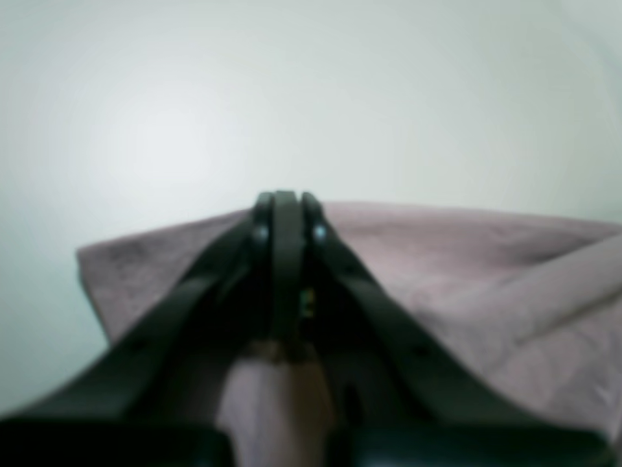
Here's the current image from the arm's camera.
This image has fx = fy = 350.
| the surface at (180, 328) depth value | 6.5 centimeters |
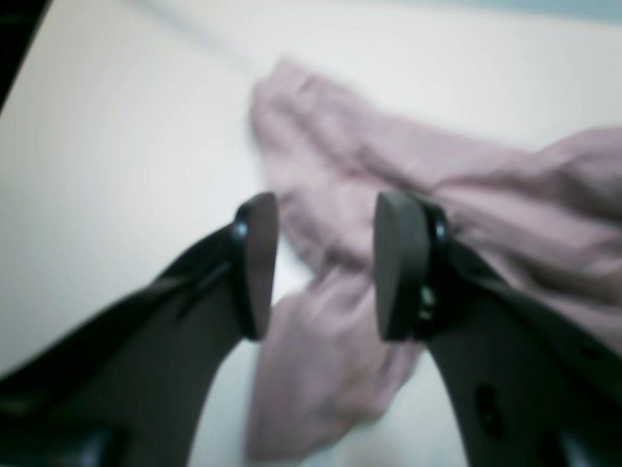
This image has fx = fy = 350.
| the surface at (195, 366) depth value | 8.2 centimeters |
